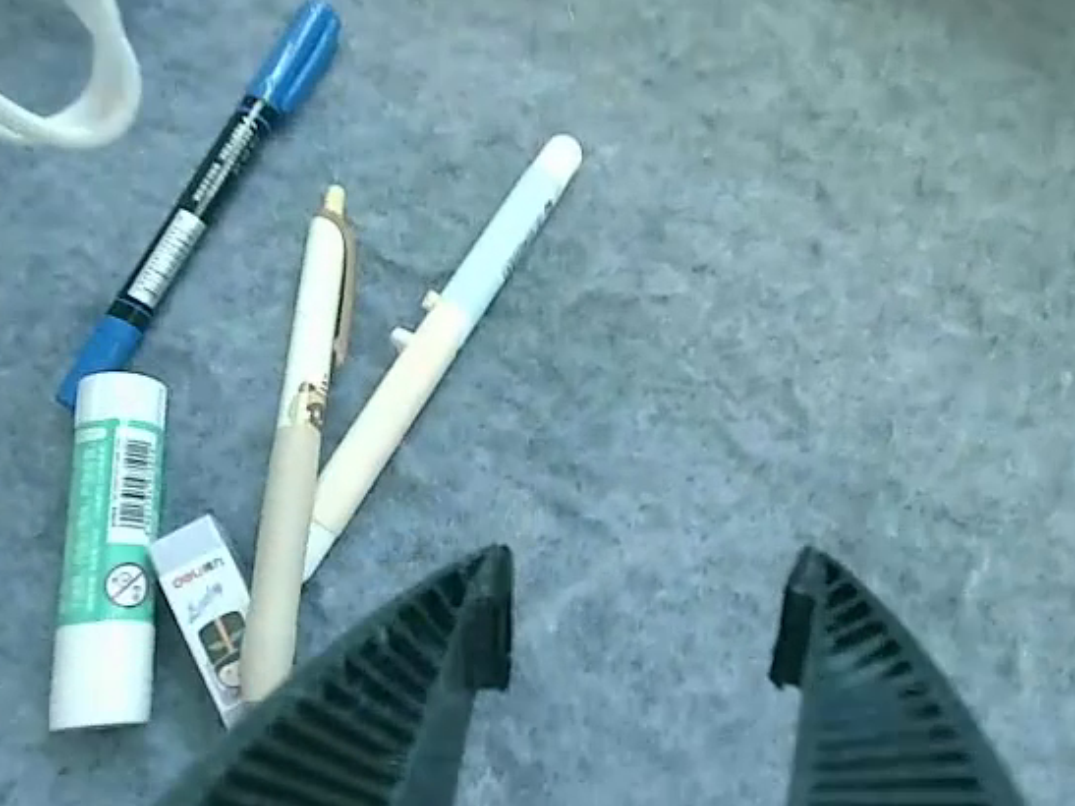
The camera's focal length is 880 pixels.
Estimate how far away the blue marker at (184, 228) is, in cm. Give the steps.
Real size ~ 13.8 cm
Endpoints: (66, 405), (332, 11)
Size in the image = sqrt((332 - 66)**2 + (405 - 11)**2) = 475 px
Distance from the camera = focal length * real size / size in the image = 880 * 13.8 / 475 = 25.6 cm
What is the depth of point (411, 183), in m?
0.253
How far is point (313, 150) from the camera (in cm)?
25.7
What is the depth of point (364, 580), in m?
0.211
